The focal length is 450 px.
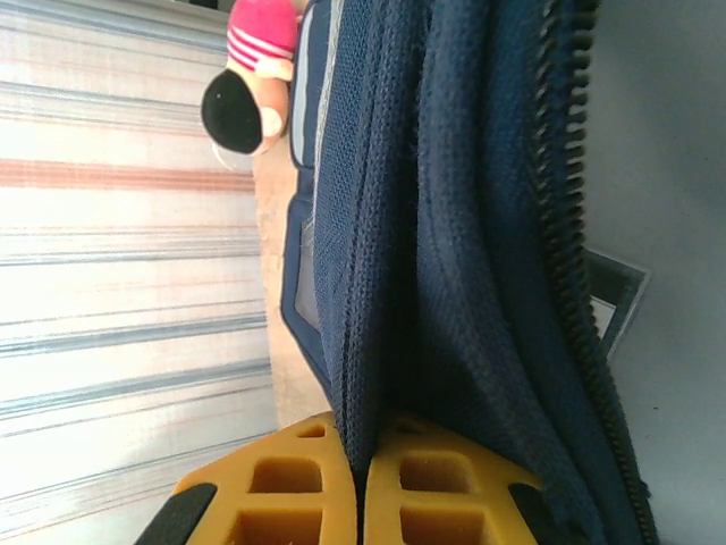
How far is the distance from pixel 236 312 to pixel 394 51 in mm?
673

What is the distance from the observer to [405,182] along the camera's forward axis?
0.211 ft

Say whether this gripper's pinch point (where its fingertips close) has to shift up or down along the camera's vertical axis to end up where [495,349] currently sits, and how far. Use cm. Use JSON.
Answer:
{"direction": "up", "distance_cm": 2.3}

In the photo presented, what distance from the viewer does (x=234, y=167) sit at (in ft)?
2.34

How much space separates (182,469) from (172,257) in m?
0.31

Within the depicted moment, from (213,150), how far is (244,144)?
0.21 m

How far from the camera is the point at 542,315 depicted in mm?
62

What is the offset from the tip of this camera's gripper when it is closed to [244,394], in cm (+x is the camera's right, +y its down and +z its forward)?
(-18.1, 16.0, 59.8)

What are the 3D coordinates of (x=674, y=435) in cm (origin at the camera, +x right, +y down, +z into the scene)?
(13.8, 7.3, 19.5)

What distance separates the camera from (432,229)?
0.204 ft

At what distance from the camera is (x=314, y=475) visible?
7.2 centimetres

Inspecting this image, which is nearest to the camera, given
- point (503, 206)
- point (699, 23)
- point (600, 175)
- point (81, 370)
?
point (503, 206)

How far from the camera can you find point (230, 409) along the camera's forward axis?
0.68m

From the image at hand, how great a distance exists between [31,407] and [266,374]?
306mm

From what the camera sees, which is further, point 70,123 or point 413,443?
point 70,123

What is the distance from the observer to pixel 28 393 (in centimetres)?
55.6

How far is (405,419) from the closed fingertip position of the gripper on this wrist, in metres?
0.01

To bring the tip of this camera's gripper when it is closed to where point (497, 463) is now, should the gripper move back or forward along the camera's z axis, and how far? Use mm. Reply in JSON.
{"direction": "back", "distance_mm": 26}

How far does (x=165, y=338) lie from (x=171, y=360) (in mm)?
33

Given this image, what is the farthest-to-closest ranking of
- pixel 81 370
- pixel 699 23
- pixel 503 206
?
pixel 81 370, pixel 699 23, pixel 503 206

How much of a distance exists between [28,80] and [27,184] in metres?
0.14

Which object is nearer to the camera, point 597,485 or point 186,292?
point 597,485

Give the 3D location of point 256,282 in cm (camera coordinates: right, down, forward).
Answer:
(-16.6, 2.0, 71.8)

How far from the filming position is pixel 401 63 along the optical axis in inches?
2.39

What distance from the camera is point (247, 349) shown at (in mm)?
702

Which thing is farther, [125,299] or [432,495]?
[125,299]

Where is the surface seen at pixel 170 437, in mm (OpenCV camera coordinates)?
(-271, 239, 634)
